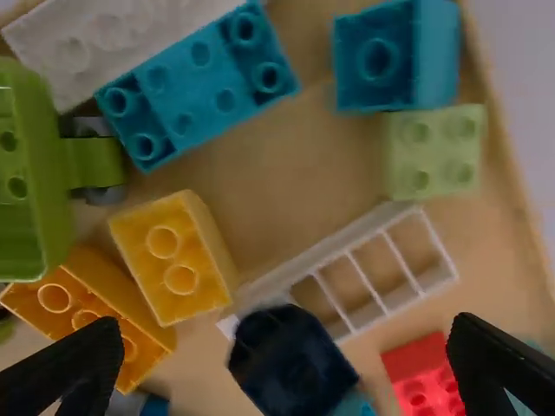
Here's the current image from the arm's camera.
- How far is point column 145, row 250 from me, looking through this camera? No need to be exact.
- 13 cm
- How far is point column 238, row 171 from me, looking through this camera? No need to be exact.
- 15 cm
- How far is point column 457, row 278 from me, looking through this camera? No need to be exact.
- 15 cm
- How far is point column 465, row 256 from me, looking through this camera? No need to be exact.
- 15 cm
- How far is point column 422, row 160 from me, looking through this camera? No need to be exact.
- 13 cm
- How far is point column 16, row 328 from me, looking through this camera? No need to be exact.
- 17 cm
